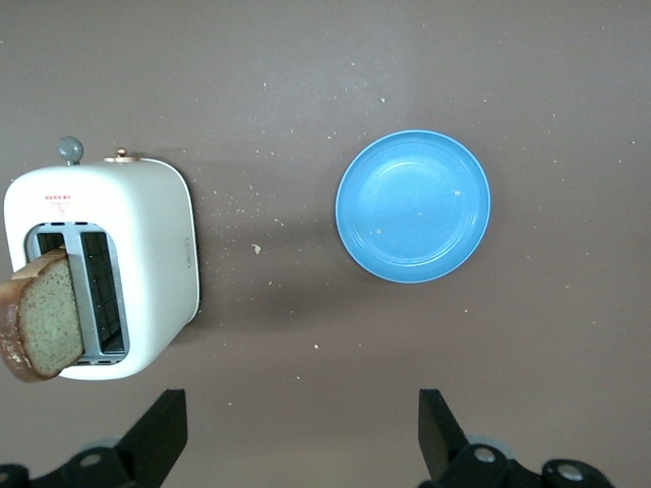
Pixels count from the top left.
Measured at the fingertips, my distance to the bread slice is 30.3 cm.
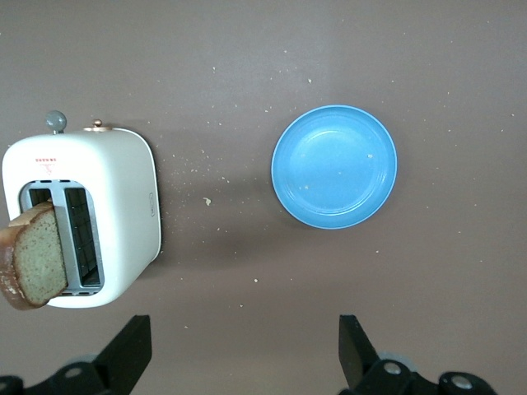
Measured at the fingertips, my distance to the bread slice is 30.1 cm.
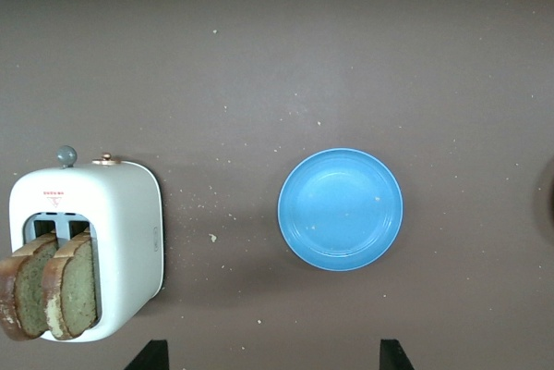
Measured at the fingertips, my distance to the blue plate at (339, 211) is 43.3 cm.
